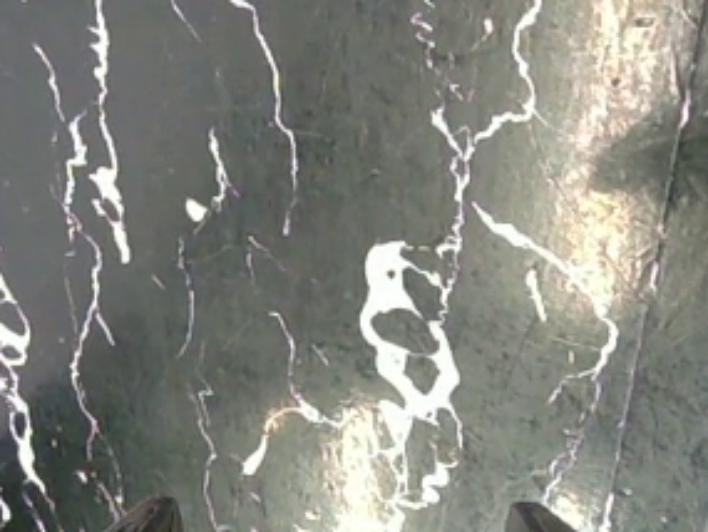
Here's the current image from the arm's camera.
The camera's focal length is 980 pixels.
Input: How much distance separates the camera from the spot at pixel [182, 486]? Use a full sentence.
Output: The camera's distance to the spot at pixel [182, 486] comes out to 29.6 centimetres.
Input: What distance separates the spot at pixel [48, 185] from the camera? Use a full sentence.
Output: As far as I can tell, the spot at pixel [48, 185] is 27.4 centimetres from the camera.
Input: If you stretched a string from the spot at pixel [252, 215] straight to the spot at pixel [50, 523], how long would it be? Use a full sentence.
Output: The estimated distance from the spot at pixel [50, 523] to the spot at pixel [252, 215] is 18.8 centimetres.
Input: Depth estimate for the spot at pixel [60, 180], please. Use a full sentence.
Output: From the viewpoint of this photo, the spot at pixel [60, 180] is 27.0 centimetres away.
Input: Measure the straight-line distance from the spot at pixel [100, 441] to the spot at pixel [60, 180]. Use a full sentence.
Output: The direct distance between the spot at pixel [100, 441] and the spot at pixel [60, 180] works out to 9.1 centimetres.
